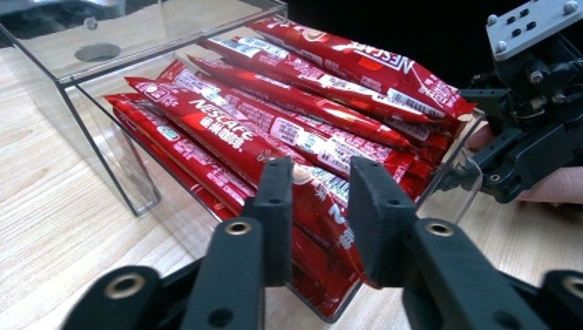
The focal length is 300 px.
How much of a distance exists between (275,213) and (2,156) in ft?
0.95

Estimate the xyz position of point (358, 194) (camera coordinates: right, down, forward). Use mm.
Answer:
(19, 8, 86)

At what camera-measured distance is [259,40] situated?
0.628 feet

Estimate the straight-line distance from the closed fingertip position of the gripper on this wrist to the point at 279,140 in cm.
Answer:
4.1

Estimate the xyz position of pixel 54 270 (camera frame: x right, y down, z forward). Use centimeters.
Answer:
(-14.8, 6.5, 18.5)

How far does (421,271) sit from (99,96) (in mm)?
161

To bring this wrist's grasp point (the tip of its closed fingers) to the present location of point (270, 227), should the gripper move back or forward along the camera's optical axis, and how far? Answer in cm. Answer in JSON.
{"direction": "back", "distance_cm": 3.9}

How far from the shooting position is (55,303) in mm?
172

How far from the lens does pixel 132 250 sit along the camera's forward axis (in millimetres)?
196

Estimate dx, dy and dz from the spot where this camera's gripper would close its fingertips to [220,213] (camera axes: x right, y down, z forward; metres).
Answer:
(-0.039, 0.013, 0.010)

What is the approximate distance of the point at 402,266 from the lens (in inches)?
2.87

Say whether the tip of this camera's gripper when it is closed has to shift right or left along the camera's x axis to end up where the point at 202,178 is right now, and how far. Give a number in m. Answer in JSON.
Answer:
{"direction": "left", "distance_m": 0.047}

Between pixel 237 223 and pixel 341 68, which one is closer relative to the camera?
pixel 237 223

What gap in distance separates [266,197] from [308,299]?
39 millimetres

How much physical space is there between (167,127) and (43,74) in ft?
0.22

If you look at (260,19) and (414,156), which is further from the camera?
(260,19)

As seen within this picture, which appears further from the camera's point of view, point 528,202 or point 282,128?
point 528,202

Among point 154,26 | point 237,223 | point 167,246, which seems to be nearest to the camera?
point 237,223

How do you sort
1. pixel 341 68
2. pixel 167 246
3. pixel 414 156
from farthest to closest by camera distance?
1. pixel 167 246
2. pixel 341 68
3. pixel 414 156

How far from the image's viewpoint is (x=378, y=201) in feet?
0.24

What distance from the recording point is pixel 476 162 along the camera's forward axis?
19.7cm

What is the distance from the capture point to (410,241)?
6.9 centimetres

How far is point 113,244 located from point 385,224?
7.67 inches

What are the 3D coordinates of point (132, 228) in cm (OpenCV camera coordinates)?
(-11.1, 4.4, 20.7)

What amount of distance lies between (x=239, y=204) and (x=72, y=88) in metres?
0.10

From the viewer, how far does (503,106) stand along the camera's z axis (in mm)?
220

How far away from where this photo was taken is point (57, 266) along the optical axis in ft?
0.61
